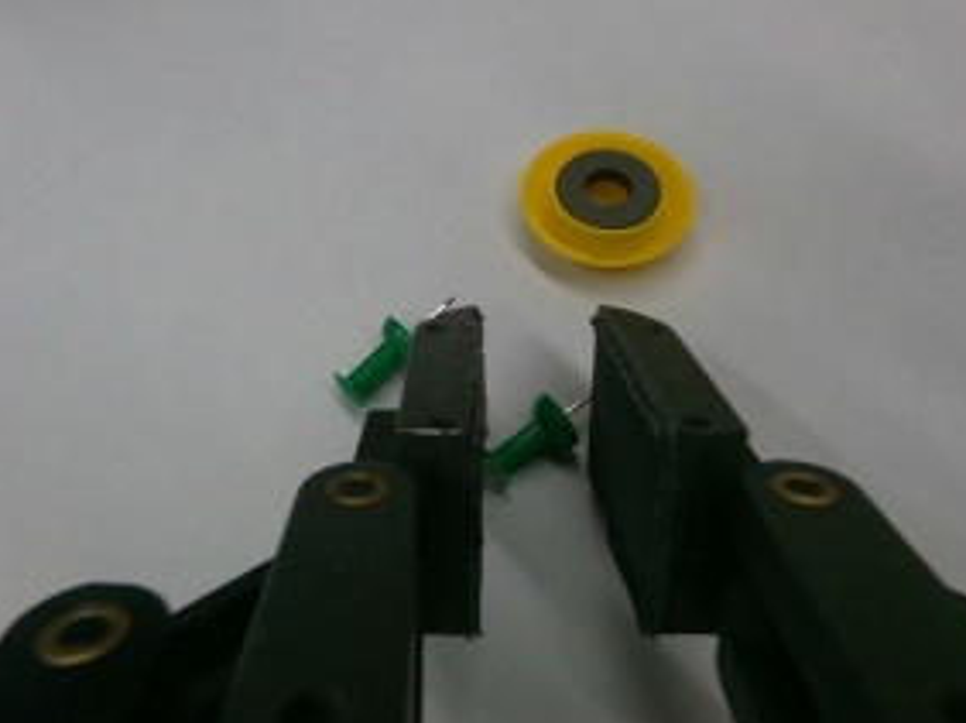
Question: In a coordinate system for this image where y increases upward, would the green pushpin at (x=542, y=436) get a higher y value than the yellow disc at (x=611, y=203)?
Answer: no

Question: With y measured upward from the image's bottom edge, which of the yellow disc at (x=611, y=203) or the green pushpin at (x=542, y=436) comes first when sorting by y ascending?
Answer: the green pushpin

